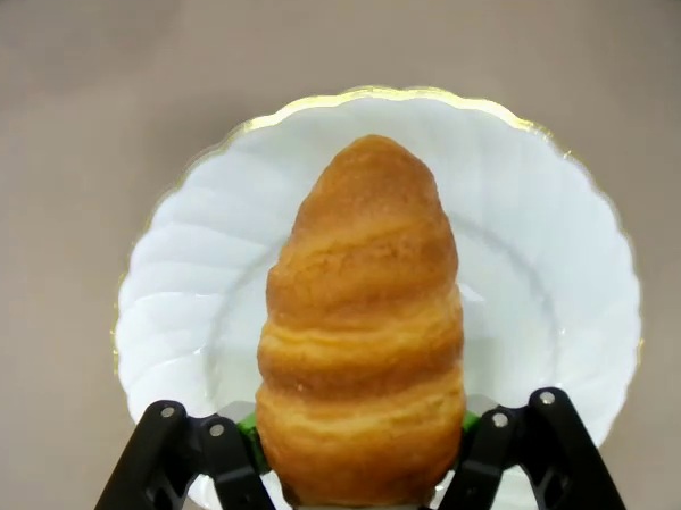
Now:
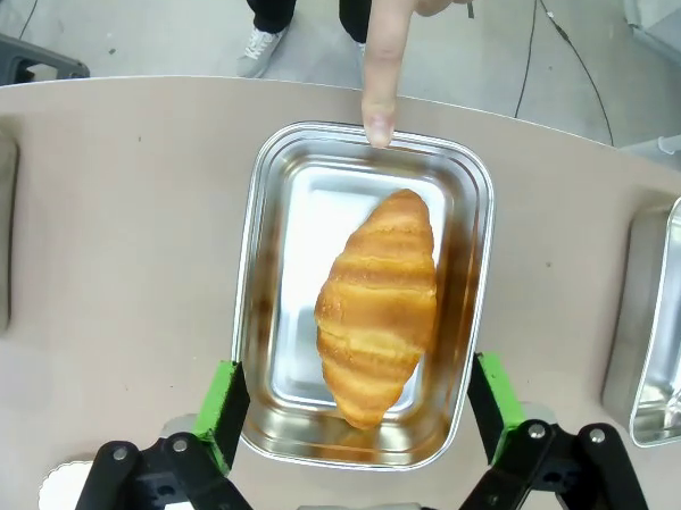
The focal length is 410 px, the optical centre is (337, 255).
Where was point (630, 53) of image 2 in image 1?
out of view
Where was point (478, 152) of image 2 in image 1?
out of view
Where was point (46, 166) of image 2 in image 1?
out of view
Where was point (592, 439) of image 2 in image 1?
on the gripper
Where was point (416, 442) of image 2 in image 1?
out of view
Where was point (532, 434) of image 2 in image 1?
on the gripper
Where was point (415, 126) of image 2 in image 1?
out of view
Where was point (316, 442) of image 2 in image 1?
out of view
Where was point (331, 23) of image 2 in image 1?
out of view
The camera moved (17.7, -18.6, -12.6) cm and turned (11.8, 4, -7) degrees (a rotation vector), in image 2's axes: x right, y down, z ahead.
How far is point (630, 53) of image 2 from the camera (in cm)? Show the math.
Same point in image 1: out of view, so can't triangulate
Depth by eye ≈ 111.7 cm
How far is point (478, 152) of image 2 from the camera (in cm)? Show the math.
Same point in image 1: out of view, so can't triangulate
Depth by eye ≈ 25.8 cm
